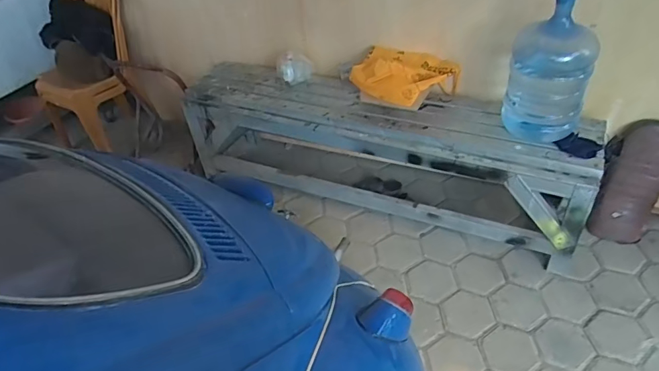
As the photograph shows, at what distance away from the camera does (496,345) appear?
1570mm

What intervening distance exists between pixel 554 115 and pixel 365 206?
3.078 ft

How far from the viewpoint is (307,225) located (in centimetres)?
215.6

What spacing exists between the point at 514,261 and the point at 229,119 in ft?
4.430

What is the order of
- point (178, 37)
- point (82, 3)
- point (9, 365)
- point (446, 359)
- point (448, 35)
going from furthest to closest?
point (178, 37), point (82, 3), point (448, 35), point (446, 359), point (9, 365)

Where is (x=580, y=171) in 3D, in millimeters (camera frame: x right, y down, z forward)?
(831, -48, 1463)

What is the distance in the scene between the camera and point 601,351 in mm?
1509

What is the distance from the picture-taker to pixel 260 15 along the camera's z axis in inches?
85.51

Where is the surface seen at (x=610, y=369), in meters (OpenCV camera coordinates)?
(0.937, 0.612, 1.455)

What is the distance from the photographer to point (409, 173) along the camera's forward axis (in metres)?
2.235

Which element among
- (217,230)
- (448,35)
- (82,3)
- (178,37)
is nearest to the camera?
(217,230)

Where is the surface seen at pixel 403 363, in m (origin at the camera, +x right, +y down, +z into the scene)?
(0.171, 0.409, 1.026)

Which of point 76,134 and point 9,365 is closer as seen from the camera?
point 9,365

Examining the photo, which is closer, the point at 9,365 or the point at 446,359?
the point at 9,365

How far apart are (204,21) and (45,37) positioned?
73.4 cm

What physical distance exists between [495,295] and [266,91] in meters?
1.286

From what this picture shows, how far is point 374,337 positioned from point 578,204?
0.939m

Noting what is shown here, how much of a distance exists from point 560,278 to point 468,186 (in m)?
0.550

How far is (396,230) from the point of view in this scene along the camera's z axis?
203.3 cm

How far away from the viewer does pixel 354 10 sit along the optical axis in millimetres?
1917

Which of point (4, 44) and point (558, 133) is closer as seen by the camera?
point (558, 133)

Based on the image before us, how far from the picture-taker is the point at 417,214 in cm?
190.7

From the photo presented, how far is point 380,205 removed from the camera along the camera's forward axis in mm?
2114
